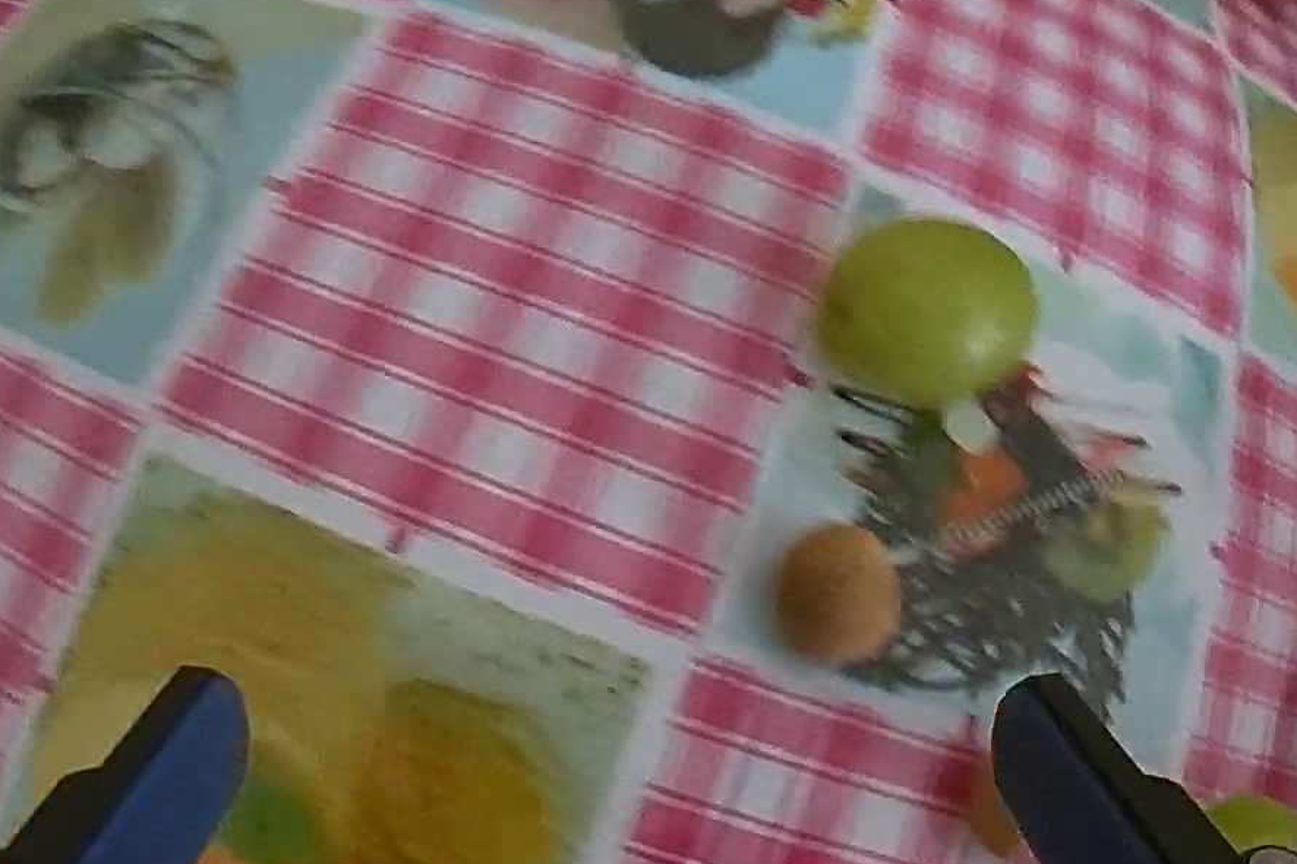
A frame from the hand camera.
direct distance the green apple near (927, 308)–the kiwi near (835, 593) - 2.3 in.
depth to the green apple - 6.5 in.
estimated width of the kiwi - 1.0 in.
